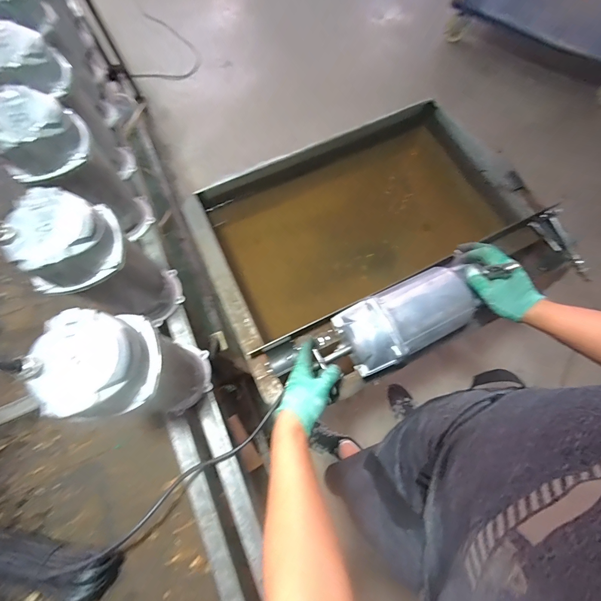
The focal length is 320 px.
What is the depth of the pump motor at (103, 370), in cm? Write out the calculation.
Endpoints: (19, 373), (210, 373)
Physical span ≈ 30.1 cm
Apparent span = 210 − 19 = 191 px
Depth = focal length × physical span ÷ apparent span = 320 × 30.1 ÷ 191 = 50.4 cm
